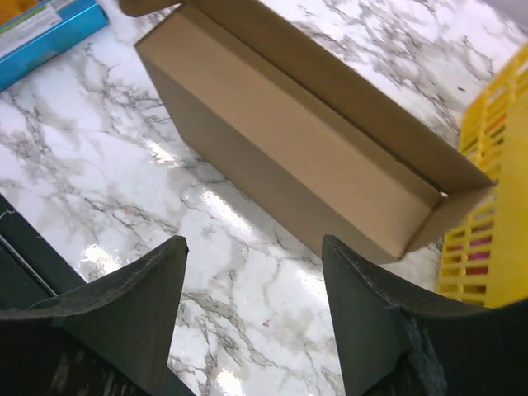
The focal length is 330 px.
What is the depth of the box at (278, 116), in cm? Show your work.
Real span ≈ 26.2 cm
Edges: (161, 23), (433, 239)
Span in pixels = √((433 − 161)² + (239 − 23)²) = 347 px
Depth = focal length × real span / span in pixels = 330 × 26.2 / 347 = 24.9 cm
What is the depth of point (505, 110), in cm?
34.0
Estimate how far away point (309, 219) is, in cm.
29.7
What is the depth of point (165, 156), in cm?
42.3
